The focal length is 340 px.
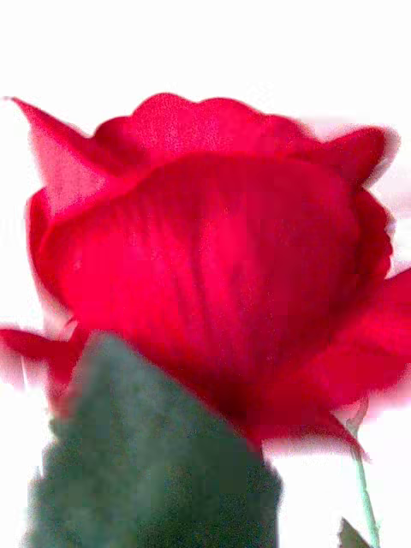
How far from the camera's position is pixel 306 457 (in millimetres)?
226

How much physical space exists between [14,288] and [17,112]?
11.2 centimetres

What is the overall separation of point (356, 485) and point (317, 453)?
0.039m

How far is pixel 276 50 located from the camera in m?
0.256

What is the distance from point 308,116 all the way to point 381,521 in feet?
0.979

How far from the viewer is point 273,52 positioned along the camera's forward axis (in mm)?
255

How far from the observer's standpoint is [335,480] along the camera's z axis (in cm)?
22.9

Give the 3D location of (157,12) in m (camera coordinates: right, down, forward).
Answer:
(-0.031, -0.188, 0.237)

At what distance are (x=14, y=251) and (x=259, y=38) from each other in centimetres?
23.5

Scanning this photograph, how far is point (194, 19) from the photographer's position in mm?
243

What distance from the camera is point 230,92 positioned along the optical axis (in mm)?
244

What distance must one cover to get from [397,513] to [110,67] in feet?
1.209

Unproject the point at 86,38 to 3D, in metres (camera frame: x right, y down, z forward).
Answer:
(-0.077, -0.160, 0.224)

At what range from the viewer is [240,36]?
250 mm

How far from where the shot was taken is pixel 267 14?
0.258m

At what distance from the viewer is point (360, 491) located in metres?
0.233

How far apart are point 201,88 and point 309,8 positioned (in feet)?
0.399

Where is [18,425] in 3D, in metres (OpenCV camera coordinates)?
(-0.106, 0.087, 0.193)
